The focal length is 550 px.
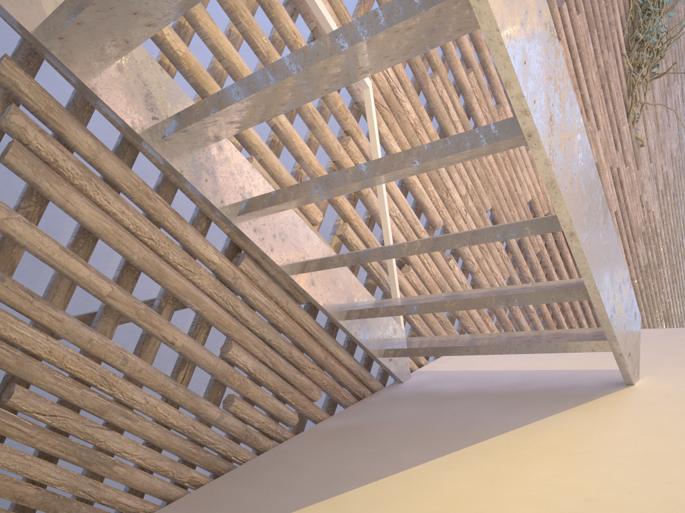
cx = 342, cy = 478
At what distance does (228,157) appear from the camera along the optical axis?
35.3 inches

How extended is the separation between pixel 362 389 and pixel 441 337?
0.21 m

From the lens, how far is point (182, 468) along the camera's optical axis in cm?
93

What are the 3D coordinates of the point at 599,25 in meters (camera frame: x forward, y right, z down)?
(2.25, 1.05, -1.85)

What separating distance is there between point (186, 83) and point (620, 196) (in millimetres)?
2178

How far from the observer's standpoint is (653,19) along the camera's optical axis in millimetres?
2698

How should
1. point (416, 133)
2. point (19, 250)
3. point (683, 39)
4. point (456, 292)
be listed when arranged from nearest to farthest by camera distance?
point (19, 250) → point (456, 292) → point (416, 133) → point (683, 39)

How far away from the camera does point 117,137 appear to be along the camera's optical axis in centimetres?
241

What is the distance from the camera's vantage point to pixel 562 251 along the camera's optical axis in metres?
2.24

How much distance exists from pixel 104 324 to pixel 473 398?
70 centimetres

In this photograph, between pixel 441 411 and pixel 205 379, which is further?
pixel 205 379

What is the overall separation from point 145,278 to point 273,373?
6.12ft

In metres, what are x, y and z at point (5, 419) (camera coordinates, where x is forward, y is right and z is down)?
(0.71, -0.44, -0.08)

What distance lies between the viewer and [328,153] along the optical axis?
114cm

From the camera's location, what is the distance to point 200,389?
2.88 m

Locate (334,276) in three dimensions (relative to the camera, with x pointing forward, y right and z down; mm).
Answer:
(1119, -17, -410)

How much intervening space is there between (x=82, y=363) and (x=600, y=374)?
0.96 m

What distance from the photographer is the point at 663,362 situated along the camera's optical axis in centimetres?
112

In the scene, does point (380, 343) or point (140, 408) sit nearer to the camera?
point (140, 408)

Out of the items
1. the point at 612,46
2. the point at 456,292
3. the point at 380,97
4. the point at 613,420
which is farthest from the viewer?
the point at 612,46

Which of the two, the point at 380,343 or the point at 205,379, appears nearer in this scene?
the point at 380,343

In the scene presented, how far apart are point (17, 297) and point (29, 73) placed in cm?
32

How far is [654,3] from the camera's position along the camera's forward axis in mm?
2670
